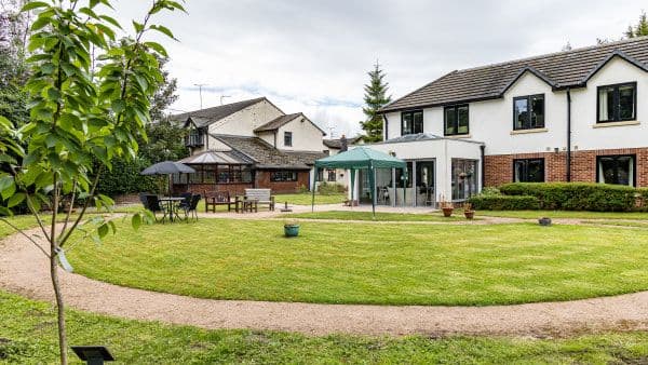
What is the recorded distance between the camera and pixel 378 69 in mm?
52375

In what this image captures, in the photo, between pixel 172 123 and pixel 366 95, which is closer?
pixel 172 123

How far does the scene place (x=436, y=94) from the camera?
25.1 m

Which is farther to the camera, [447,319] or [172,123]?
[172,123]

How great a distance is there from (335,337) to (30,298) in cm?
476

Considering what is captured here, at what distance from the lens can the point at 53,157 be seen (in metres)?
2.22

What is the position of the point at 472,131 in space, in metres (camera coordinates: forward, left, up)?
(23.12, -7.99, 2.76)

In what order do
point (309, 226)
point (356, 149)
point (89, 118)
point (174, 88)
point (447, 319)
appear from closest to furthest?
point (89, 118), point (447, 319), point (309, 226), point (356, 149), point (174, 88)

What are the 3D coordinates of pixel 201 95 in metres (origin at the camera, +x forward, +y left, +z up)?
(53.12, 15.16, 10.75)

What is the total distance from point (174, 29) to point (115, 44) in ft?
1.48

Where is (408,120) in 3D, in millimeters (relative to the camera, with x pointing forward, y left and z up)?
(25641, -5060, 3707)

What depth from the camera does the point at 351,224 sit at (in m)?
14.6

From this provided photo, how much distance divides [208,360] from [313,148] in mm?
43700

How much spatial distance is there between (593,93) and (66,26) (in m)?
21.9

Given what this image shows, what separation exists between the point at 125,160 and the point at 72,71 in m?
0.73

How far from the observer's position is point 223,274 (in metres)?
7.58

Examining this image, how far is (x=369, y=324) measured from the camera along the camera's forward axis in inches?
201

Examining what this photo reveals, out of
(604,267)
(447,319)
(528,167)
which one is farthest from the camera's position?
(528,167)

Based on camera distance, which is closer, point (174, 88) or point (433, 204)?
point (433, 204)

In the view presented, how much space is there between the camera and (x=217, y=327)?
5.06m

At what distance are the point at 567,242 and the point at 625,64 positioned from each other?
12.6 m

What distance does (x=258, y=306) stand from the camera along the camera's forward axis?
588 cm

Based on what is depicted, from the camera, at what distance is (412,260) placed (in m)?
8.53
